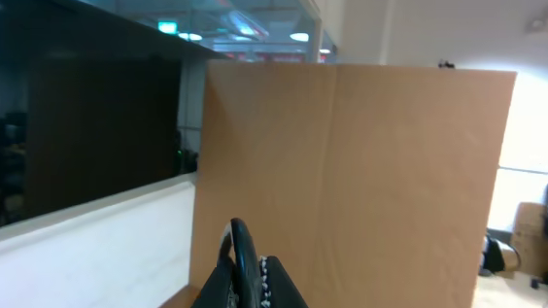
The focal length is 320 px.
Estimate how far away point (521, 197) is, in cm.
309.9
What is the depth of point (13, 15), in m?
0.551
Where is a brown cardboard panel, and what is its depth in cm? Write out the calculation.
Location: (354, 171)
Edge pixels: (195, 189), (489, 208)
Size in pixels = √((489 - 195)² + (208 - 189)²) = 295 px
True size ≈ 82.6 cm
Distance from the camera = focal length · true size / size in pixels = 320 · 82.6 / 295 = 89.6 cm
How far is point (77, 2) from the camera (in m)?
0.654
